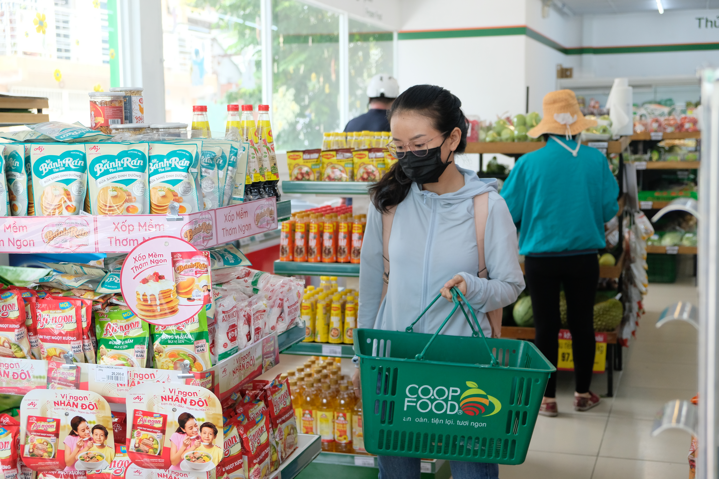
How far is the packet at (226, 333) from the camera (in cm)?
236.2
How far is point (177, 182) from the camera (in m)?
2.184
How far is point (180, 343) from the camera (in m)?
2.257
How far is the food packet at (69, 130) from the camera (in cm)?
241.2
